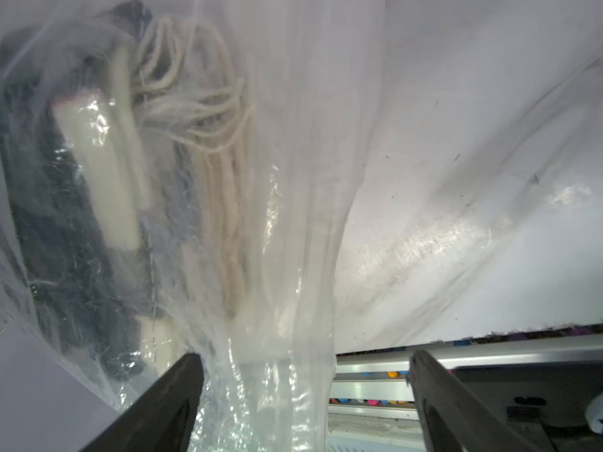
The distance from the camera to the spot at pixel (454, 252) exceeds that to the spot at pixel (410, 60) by 1 inch.
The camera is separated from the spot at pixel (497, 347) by 7 inches.
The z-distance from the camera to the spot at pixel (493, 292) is 6 inches.
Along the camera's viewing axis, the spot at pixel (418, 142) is 6 inches out.
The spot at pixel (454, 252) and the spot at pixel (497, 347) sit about 3 inches from each other.
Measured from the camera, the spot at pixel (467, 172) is 6 inches away.
